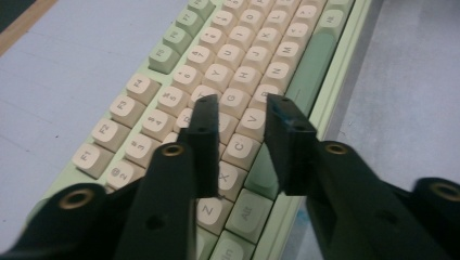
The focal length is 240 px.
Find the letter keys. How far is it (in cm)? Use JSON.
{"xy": [239, 98], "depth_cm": 14.7}
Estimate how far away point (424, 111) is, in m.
0.15
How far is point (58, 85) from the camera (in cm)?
24.0
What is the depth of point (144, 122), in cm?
14.7
